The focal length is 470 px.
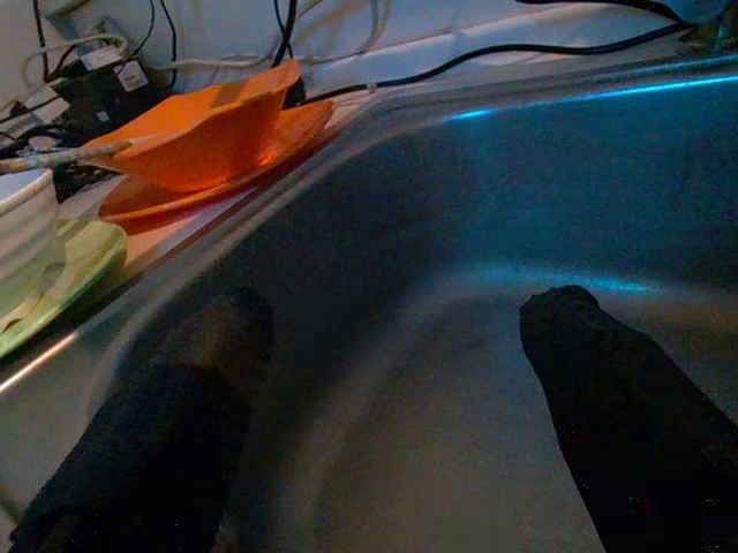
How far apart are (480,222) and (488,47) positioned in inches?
6.32

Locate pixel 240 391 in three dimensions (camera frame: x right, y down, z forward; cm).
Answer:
(-2.2, 2.0, 7.9)

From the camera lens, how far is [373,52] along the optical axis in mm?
481

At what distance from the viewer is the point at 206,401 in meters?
0.068

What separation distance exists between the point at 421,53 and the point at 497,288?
0.240 m

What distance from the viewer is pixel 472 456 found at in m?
0.313

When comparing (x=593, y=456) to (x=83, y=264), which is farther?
(x=83, y=264)

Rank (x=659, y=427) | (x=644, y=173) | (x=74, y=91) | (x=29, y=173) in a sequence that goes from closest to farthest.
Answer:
(x=659, y=427), (x=29, y=173), (x=644, y=173), (x=74, y=91)

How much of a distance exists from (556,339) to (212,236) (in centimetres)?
25.7

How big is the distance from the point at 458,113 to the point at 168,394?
1.128 feet

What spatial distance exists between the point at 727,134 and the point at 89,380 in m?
0.371

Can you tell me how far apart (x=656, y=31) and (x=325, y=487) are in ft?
1.322

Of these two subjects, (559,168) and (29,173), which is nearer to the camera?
(29,173)

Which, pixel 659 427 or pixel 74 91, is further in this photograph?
pixel 74 91

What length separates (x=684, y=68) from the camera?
0.286 meters

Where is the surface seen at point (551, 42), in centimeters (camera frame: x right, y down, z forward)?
(15.1, -18.9, 37.6)

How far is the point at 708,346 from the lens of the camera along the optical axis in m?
0.313

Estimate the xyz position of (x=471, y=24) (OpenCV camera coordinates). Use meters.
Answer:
(0.093, -0.224, 0.415)

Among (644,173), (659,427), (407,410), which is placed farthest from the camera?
(407,410)

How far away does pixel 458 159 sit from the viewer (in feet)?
1.218

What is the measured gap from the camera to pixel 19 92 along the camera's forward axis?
2.386ft

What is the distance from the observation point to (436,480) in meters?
0.308

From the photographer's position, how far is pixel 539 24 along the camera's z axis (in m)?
0.378
